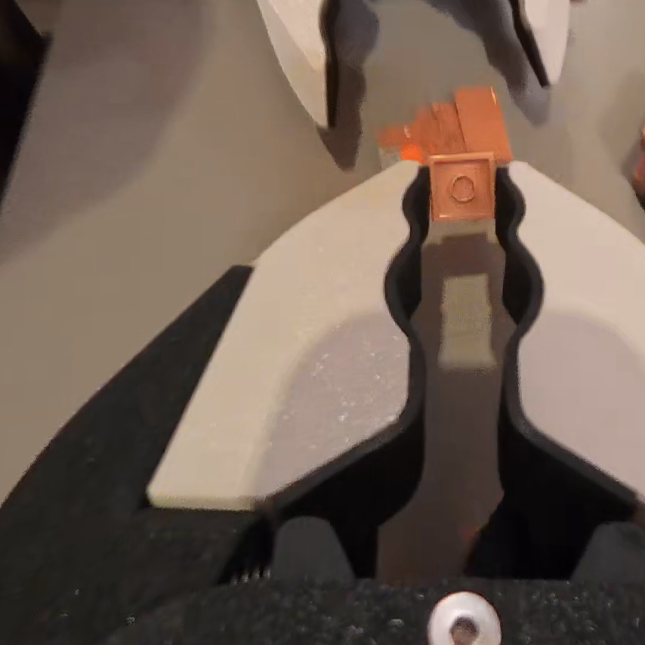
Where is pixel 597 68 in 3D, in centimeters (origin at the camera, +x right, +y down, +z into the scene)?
(10.9, -10.1, 21.1)

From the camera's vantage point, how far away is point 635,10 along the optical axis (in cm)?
21.3

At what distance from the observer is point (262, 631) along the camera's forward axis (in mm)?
58

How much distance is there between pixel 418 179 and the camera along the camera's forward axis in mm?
115

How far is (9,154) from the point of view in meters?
0.300

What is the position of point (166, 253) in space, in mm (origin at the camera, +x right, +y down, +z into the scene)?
(-55, -30, 249)

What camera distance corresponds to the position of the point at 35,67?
0.316m

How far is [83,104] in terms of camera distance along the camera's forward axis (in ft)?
0.955

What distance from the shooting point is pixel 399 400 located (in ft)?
0.253

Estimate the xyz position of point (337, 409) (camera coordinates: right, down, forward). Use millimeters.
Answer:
(3, 9, 77)

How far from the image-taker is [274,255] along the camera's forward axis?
4.00 inches

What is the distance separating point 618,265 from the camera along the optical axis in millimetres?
89
